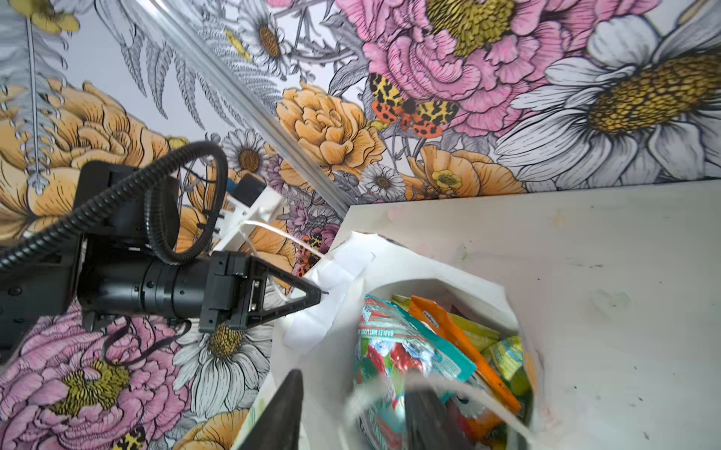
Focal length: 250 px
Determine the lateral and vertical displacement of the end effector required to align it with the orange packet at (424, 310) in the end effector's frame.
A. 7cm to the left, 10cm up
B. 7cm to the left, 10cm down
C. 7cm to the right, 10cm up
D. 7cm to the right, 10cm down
D
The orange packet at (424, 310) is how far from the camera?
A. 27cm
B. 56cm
A
